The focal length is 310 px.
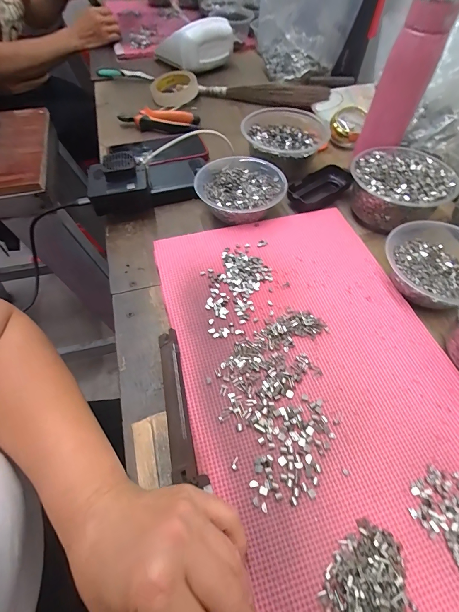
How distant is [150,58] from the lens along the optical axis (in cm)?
81.0

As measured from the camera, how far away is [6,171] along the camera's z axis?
0.590 meters

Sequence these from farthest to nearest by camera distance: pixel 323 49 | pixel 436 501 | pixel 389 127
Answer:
pixel 323 49 > pixel 389 127 > pixel 436 501

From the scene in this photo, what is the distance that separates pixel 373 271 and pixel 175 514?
335mm

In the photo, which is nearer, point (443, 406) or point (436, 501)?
point (436, 501)

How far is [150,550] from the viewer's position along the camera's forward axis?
0.170m

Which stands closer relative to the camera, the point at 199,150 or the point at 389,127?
the point at 389,127

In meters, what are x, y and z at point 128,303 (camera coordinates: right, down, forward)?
(-0.121, -0.003, 0.368)

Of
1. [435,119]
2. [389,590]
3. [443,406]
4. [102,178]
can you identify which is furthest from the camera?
[435,119]

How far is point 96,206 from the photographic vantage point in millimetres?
418

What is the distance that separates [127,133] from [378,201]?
477mm

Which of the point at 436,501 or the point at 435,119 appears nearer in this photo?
the point at 436,501

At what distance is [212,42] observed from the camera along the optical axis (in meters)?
0.718

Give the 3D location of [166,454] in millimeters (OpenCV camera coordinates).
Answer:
(-56, 132, 276)

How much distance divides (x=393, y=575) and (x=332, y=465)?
75 millimetres

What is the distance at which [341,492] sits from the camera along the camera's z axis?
25.0 centimetres

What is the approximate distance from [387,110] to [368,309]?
30.5 cm

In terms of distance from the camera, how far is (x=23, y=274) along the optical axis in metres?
1.109

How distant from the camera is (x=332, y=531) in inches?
9.28

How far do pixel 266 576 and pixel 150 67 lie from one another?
105.3 centimetres

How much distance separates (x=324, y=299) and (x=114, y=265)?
26.8 centimetres

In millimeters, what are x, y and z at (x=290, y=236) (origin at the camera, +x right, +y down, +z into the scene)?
(81, -94, 414)

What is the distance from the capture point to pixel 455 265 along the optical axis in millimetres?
380
